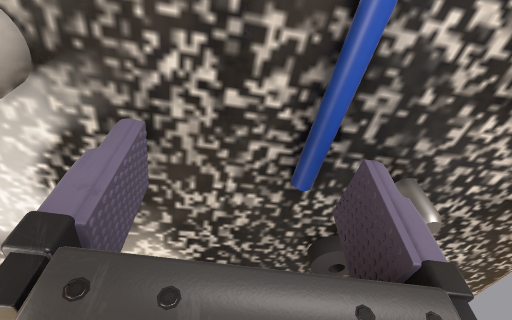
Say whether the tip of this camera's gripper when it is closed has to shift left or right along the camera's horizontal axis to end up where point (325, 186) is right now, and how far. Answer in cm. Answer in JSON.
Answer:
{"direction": "right", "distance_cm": 4.3}

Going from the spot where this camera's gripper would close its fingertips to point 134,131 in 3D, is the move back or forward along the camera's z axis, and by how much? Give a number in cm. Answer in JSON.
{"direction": "back", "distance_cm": 2.5}

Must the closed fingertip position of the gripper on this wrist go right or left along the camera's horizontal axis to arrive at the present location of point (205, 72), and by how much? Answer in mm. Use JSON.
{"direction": "left", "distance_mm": 19}

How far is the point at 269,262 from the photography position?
0.712ft

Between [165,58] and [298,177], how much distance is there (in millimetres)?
84

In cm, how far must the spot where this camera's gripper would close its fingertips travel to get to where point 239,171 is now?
2.3

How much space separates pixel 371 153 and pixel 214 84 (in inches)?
3.56

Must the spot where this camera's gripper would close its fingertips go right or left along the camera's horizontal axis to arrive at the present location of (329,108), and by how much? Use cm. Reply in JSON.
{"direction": "right", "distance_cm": 3.3}

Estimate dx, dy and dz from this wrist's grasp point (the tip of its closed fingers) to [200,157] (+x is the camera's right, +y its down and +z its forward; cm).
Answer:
(-2.7, -0.7, 1.4)

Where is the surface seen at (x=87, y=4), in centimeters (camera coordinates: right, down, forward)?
(-5.9, -5.5, 9.8)

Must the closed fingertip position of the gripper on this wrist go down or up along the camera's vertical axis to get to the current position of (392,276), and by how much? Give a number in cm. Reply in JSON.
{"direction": "down", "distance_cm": 3.4}

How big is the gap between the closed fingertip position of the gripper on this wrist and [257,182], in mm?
30

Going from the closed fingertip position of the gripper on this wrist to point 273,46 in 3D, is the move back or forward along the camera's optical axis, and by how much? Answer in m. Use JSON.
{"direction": "back", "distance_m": 0.020}

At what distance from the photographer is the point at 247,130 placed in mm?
136

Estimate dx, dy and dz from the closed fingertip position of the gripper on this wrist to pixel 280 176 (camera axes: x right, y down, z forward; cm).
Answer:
(1.6, 0.3, 2.6)

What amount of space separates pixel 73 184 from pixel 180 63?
6.1cm

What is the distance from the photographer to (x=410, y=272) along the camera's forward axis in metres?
0.09

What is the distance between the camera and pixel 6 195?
0.16 metres

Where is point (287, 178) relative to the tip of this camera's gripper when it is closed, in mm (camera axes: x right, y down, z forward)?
(20, 5, 28)

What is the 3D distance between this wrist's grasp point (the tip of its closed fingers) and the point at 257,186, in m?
0.03
